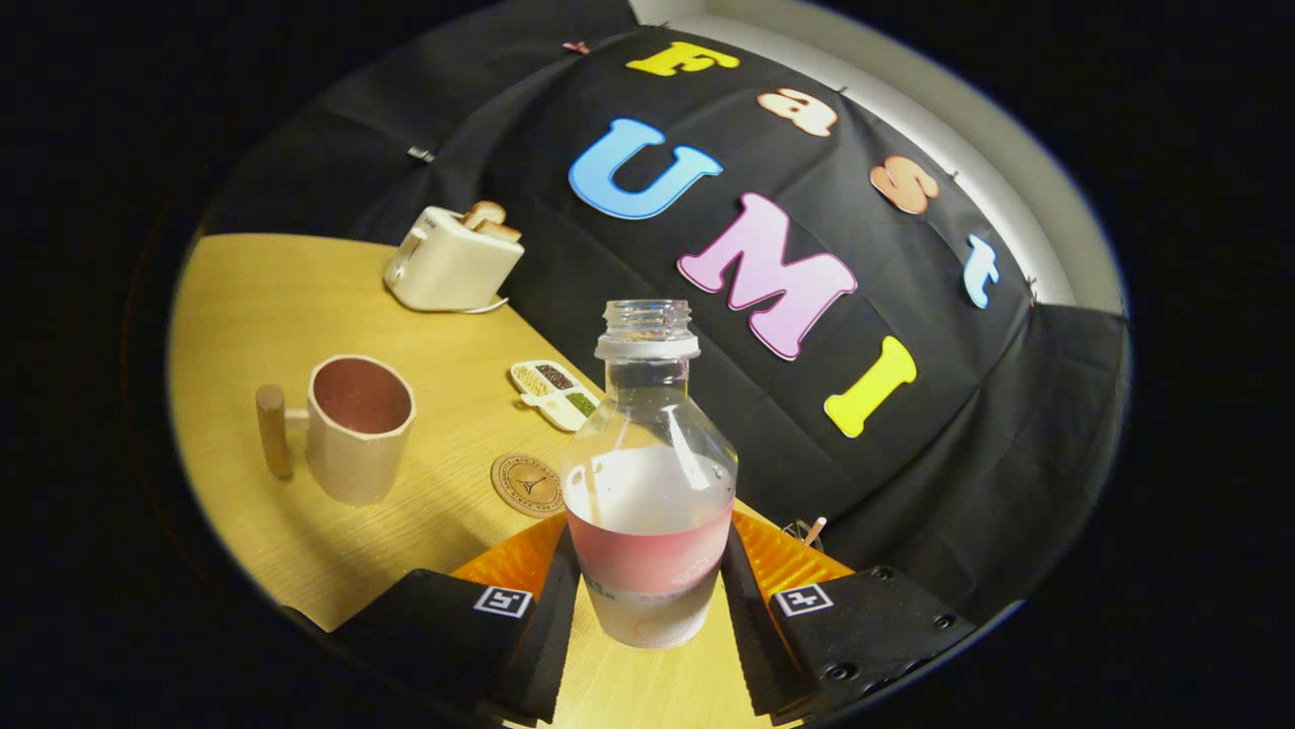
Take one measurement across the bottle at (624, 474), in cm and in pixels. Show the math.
Real span: about 5.5 cm
Edges: (560, 474), (737, 474)
Span in the image = 737 - 560 = 177 px
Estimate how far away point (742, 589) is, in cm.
7.8
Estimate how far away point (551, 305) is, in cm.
68.8
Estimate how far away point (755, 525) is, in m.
0.119
